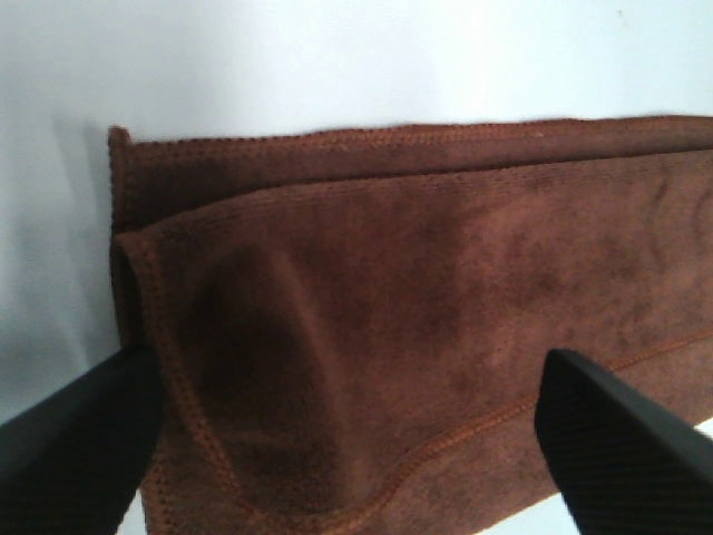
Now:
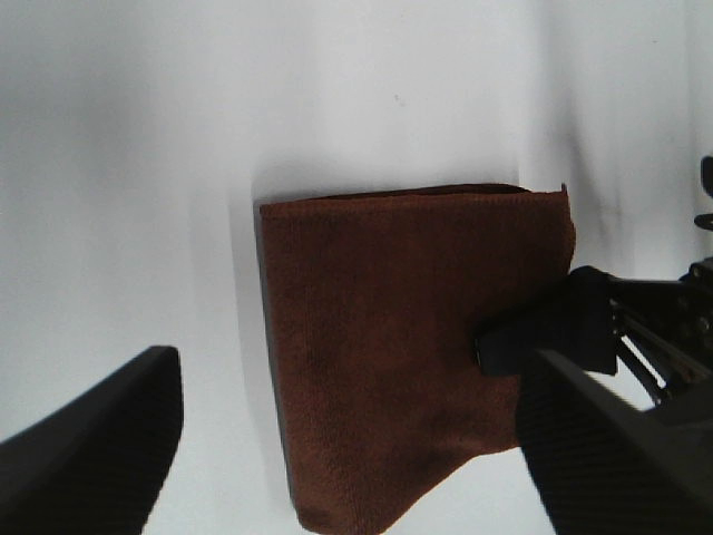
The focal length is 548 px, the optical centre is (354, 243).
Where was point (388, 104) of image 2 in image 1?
[615, 16]
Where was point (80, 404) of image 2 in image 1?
on the gripper
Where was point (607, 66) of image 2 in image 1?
out of view
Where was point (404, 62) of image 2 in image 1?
out of view
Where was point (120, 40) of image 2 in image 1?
out of view
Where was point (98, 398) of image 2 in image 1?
on the gripper
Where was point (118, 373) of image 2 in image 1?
on the gripper
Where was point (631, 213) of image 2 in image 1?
out of view
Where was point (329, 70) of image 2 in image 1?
out of view
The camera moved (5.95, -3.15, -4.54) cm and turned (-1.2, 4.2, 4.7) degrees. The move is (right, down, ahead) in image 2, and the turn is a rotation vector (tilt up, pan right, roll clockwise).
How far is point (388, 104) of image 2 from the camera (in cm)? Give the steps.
In image 1: (615, 16)
Lens distortion: small
With the camera's turn undone = (615, 16) rotated by (1.2, -4.2, -4.7) degrees = (550, -9)
Disparity in x = 550 − 388 = 162 px
Pixels from centre = 550 − 354 = 196 px
Depth = (focal length × move right − pixels from centre × move ahead) ÷ disparity = (548 × 5.95 − 196 × (-4.54)) ÷ 162 = (3260.6 − (-889.84)) ÷ 162 = 4150.44 ÷ 162 = 25.6 cm
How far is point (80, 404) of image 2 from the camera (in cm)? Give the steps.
In image 1: it moves with the camera, so can't triangulate
Depth by eye ≈ 9.0 cm
